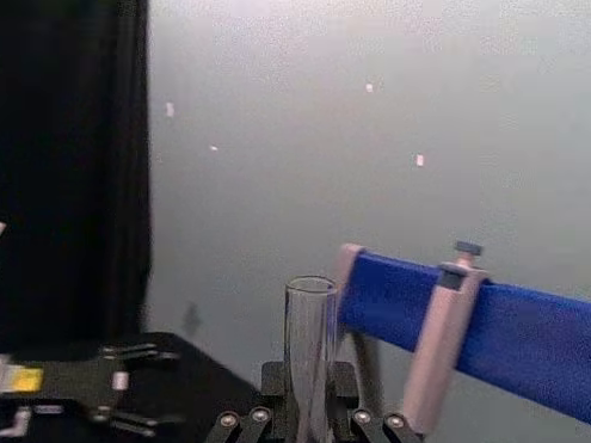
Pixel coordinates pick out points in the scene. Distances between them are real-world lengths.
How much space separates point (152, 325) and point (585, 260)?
872mm

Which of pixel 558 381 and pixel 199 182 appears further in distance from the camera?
pixel 199 182

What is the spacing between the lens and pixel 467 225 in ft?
1.510

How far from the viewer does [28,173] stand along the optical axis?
0.913 metres

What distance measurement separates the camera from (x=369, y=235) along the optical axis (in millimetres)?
557

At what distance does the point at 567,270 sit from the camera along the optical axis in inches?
15.43

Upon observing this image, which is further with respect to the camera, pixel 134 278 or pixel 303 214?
pixel 134 278

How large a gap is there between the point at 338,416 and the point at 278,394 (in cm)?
1.9

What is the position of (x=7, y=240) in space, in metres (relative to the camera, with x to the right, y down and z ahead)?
(-0.564, 0.038, 0.903)

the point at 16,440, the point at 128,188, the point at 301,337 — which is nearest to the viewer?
the point at 301,337

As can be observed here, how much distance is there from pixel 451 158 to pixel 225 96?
448 millimetres

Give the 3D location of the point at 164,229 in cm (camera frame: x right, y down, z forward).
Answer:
(-27.4, 1.8, 97.6)

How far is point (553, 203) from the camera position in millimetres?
400

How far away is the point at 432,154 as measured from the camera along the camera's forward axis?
0.490m

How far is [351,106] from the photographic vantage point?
1.884ft

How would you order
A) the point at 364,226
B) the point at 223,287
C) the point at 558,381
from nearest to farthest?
the point at 558,381
the point at 364,226
the point at 223,287

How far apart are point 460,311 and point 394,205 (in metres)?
0.222

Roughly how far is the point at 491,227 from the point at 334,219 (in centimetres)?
20.7

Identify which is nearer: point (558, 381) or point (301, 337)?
point (301, 337)

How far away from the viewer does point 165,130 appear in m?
0.966

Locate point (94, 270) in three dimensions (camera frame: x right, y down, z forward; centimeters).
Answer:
(-44.2, 10.8, 102.2)

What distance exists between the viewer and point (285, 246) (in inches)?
26.58

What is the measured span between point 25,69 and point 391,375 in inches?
33.83
